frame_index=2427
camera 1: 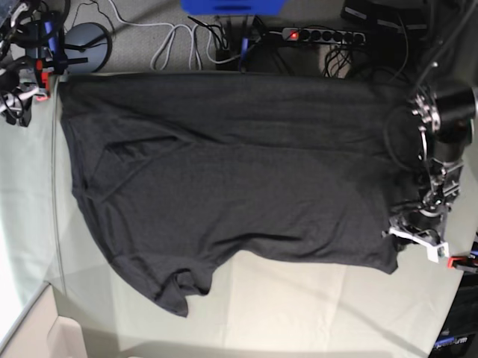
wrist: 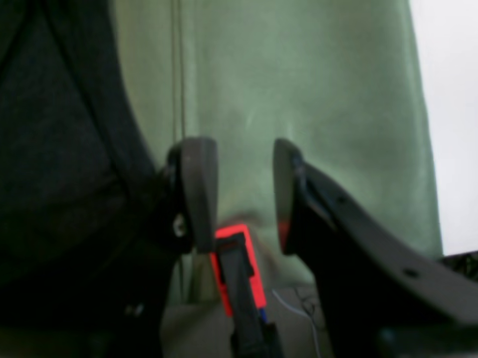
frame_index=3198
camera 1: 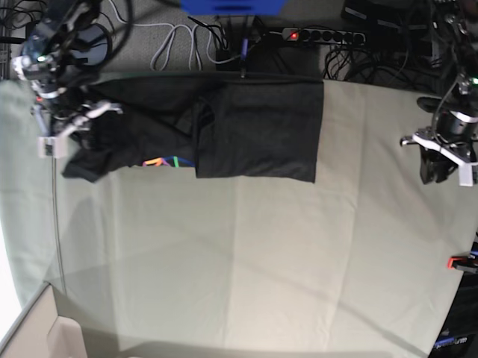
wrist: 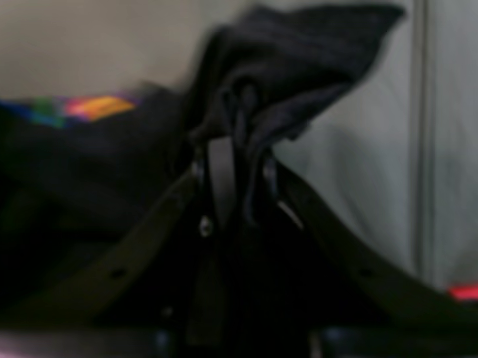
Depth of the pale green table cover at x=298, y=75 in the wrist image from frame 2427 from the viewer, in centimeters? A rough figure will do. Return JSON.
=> {"result_cm": 19}
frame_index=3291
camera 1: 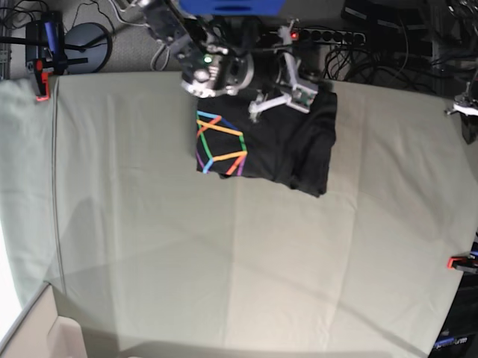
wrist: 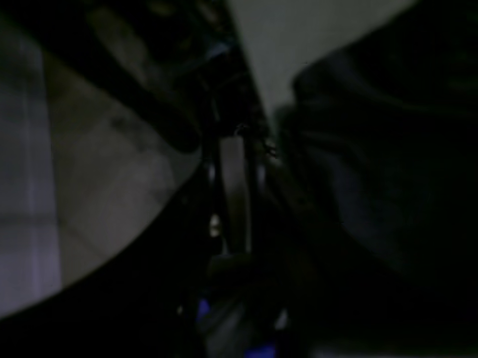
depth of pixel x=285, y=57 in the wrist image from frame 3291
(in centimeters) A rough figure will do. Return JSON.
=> {"result_cm": 19}
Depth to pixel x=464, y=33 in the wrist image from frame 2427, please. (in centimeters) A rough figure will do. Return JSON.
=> {"result_cm": 20}
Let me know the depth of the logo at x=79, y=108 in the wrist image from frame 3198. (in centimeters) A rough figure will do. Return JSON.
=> {"result_cm": 20}
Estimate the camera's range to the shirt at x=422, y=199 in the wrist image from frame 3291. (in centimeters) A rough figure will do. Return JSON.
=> {"result_cm": 16}
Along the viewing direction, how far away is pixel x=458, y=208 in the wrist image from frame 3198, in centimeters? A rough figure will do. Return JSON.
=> {"result_cm": 17}
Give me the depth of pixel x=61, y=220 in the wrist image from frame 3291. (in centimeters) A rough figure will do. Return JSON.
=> {"result_cm": 102}
